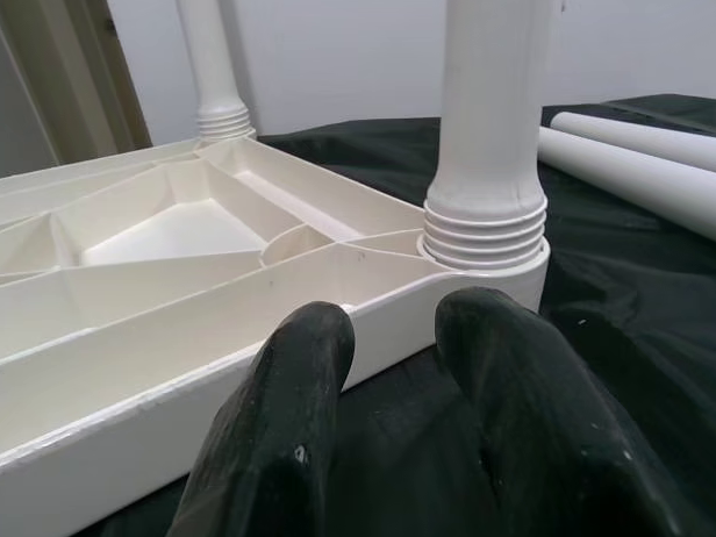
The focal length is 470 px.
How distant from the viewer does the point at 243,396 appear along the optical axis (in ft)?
0.214

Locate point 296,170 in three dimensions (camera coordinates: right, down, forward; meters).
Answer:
(-0.044, -0.070, 0.336)

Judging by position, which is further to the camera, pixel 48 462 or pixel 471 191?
pixel 471 191

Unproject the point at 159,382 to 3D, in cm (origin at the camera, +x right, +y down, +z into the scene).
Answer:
(-7.1, 4.1, 16.7)

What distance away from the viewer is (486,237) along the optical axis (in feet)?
0.538

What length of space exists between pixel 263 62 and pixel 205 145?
183 millimetres

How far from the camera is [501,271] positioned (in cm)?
16.8

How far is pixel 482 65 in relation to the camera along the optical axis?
142 mm

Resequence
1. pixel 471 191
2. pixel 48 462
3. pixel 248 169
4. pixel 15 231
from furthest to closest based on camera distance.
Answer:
pixel 248 169 > pixel 15 231 > pixel 471 191 > pixel 48 462

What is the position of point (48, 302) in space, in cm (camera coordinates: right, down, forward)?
(-12.5, 1.4, 18.9)

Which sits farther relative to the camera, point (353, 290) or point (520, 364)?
point (353, 290)

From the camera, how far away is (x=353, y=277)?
191 mm

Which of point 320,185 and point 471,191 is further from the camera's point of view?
point 320,185

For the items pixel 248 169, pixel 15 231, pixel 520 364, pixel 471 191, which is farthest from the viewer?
pixel 248 169

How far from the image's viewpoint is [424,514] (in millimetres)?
124

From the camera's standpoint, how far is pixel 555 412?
0.201 feet

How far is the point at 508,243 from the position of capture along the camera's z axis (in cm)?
16.6

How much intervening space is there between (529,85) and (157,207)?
285 mm

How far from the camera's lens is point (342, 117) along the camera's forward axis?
0.597 metres

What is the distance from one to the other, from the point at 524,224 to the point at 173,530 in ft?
0.476

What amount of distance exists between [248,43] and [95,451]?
21.10 inches

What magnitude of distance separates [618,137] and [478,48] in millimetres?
287

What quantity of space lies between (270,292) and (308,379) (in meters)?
0.110
